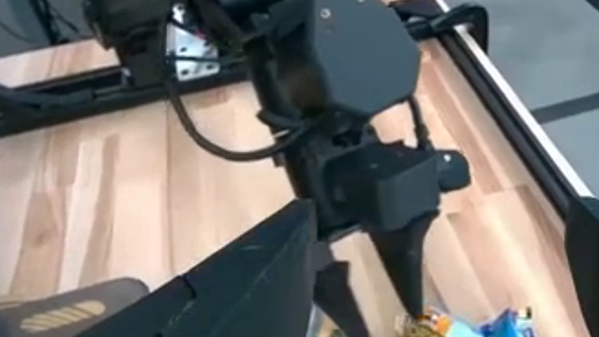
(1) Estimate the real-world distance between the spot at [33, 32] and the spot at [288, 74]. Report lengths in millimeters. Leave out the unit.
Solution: 1657
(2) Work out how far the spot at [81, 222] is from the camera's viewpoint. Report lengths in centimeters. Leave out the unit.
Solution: 63.2
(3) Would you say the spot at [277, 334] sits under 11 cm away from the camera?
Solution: yes
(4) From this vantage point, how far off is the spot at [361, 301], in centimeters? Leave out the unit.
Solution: 50.4
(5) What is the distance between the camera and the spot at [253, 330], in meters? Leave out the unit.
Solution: 0.073
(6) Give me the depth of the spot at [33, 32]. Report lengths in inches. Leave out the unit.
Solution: 70.6
